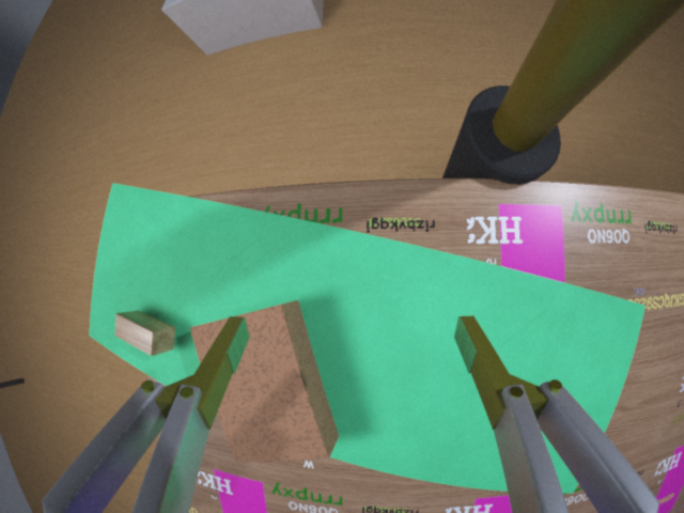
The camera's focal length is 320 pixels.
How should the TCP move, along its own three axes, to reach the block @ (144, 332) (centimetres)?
Left by 20.2 cm, then down by 10.1 cm, then forward by 10.4 cm
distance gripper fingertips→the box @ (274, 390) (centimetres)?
14.4 cm
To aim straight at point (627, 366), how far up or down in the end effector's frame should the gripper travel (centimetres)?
Down by 10.5 cm
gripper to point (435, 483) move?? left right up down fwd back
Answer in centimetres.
Right by 8.5 cm, then down by 22.0 cm, then forward by 2.9 cm
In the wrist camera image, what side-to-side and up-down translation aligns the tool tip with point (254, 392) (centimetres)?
Left by 7.6 cm, then down by 12.0 cm
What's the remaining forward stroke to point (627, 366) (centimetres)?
5.0 cm
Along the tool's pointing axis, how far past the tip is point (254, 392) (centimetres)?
6.4 cm
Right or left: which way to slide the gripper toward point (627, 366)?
Right
